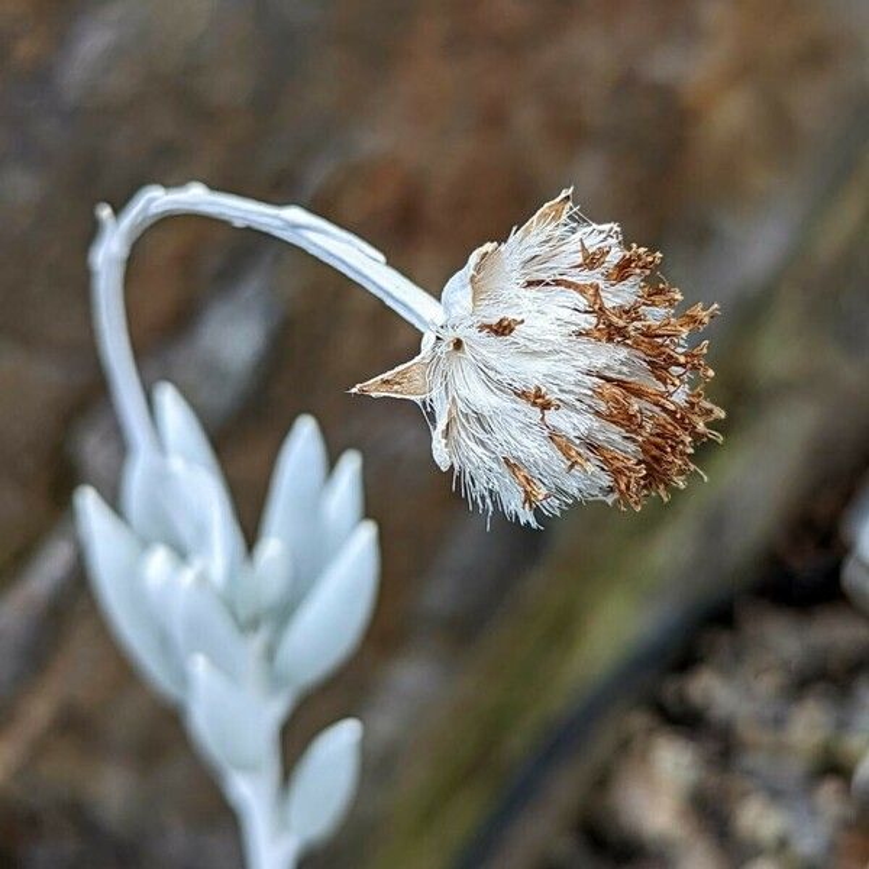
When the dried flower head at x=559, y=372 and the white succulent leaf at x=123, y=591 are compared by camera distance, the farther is the white succulent leaf.
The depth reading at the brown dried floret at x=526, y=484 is 11.0 cm.
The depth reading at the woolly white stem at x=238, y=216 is 11.3 cm.
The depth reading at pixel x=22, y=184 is 16.8 cm.
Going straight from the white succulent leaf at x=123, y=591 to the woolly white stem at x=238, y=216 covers 3.7 cm.
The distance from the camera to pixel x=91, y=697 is 18.4 cm.
